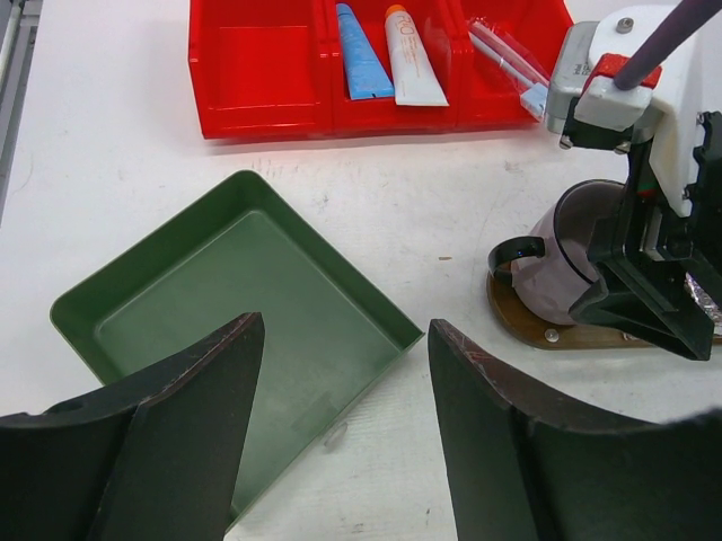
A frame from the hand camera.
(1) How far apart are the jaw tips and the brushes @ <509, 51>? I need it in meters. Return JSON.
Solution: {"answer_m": 0.427}
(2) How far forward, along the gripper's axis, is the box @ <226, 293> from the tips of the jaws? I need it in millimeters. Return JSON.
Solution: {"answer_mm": 145}
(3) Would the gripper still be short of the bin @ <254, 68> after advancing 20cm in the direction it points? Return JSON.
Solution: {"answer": true}
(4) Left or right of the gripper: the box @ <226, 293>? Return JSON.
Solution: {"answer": "left"}
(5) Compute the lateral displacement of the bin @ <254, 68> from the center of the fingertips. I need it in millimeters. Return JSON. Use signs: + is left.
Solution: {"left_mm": 112}
